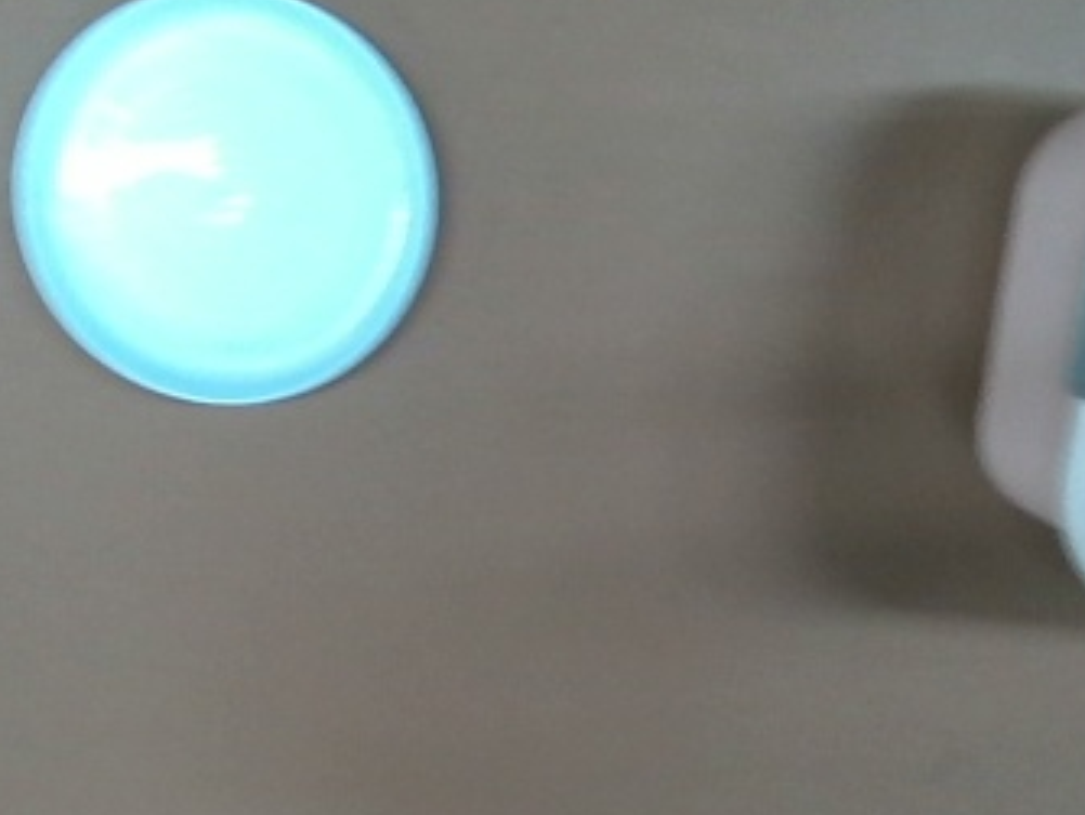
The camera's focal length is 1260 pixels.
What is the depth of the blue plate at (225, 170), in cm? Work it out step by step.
Real span: about 19.0 cm
Opposite edges: (14, 194), (436, 194)
Span in pixels = 436 - 14 = 422 px
Depth = focal length * real span / span in pixels = 1260 * 19.0 / 422 = 56.7 cm
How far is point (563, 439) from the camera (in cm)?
61.1
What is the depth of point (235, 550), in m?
0.613
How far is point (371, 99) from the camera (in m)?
0.566
